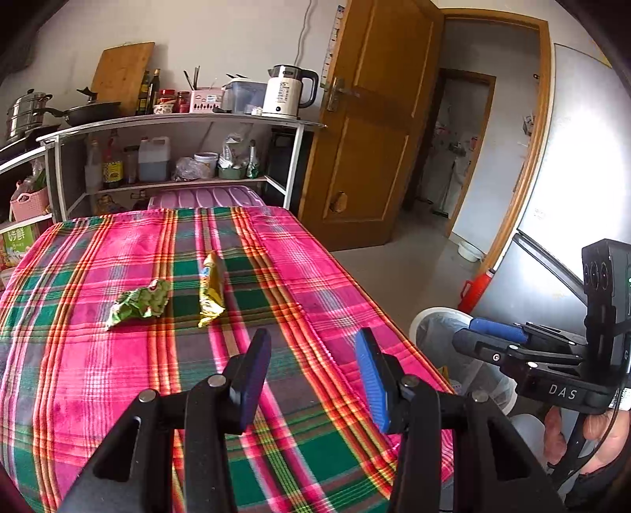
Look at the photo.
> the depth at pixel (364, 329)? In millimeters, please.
114
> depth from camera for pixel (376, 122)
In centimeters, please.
109.5
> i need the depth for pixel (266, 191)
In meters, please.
1.304
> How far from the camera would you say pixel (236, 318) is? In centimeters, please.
25.0
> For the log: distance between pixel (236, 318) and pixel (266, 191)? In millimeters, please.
1181
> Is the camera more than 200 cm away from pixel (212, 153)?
no
